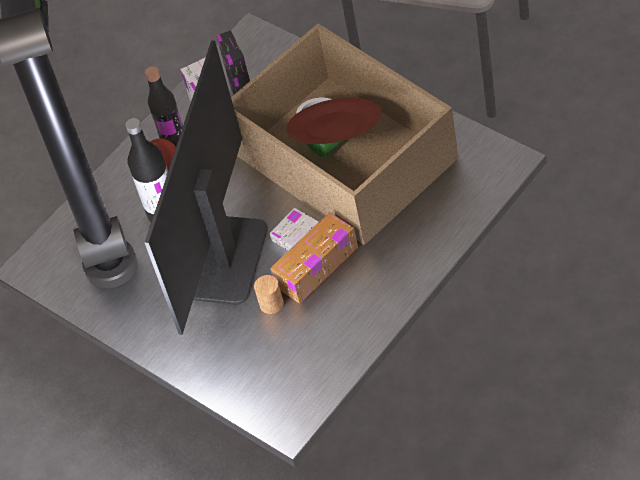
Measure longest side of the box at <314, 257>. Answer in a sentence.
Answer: It measures roughly 0.20 m.
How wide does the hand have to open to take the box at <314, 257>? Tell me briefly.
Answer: About 0.09 m.
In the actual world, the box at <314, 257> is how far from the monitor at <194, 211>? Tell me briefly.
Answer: Somewhere around 0.28 m.
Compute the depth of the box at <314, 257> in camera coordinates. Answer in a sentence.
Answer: I'd say 3.81 m.
